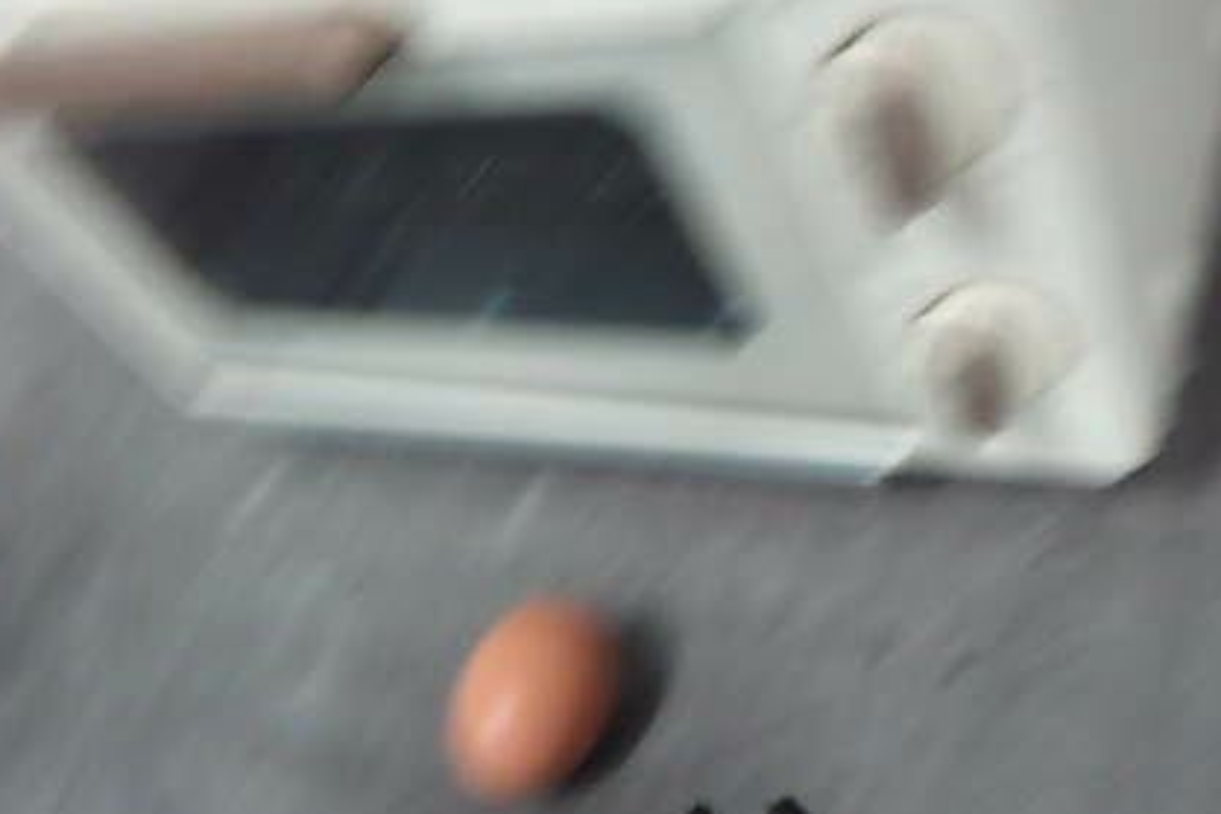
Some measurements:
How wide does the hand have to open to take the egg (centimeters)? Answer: 4.2
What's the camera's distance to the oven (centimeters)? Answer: 31.4
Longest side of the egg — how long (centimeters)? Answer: 6.2
